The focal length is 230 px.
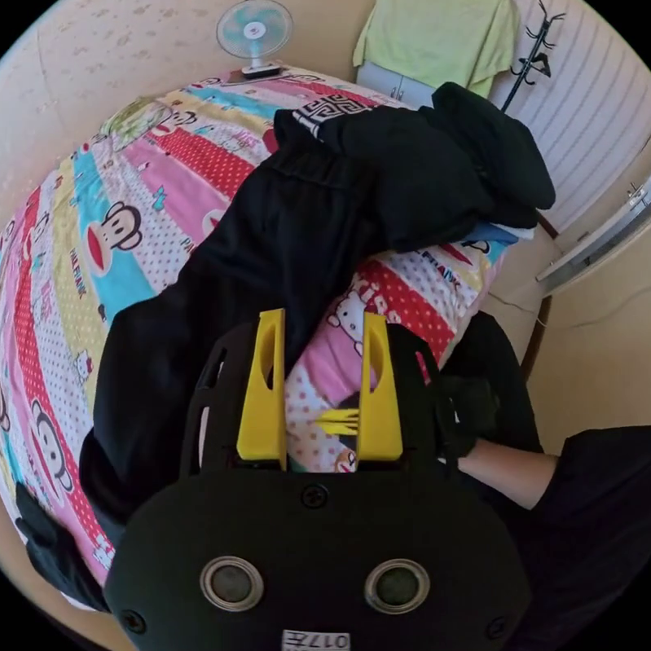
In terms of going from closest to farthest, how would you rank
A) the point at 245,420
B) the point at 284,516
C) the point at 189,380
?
the point at 284,516
the point at 245,420
the point at 189,380

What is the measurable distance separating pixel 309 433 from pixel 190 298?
0.244 m

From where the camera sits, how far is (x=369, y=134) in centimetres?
27.1

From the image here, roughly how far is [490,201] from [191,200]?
0.581 m

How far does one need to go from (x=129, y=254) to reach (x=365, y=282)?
464 mm

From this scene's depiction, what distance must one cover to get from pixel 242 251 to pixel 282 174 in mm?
131

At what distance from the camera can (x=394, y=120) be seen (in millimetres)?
273

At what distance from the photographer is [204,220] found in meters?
0.385

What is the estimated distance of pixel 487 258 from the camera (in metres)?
0.409

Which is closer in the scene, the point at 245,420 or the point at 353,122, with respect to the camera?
the point at 245,420

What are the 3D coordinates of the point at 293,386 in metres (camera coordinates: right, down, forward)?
(-0.042, 0.080, 0.295)

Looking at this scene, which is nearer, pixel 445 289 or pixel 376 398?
pixel 376 398

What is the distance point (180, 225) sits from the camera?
38.0cm

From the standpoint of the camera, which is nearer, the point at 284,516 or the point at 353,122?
the point at 284,516

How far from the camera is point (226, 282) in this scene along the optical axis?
0.314 metres

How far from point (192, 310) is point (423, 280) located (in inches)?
14.37

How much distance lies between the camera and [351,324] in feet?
1.065

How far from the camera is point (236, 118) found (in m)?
0.520

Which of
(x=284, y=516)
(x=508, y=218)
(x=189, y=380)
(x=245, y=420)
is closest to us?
(x=284, y=516)

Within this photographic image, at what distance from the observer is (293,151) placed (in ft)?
0.996

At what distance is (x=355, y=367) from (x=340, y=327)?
0.060 metres

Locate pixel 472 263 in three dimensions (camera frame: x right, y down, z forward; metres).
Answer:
(0.294, -0.122, 0.394)

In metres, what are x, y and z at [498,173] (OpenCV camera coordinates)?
(0.322, -0.279, 0.293)
